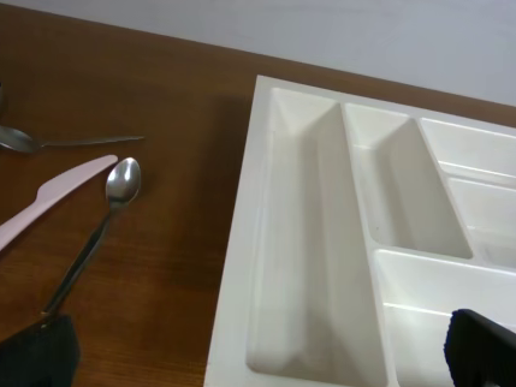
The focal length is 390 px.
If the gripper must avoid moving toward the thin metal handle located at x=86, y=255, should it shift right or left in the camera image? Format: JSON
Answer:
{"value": "right"}
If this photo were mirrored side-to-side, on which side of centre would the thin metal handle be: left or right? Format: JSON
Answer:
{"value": "right"}
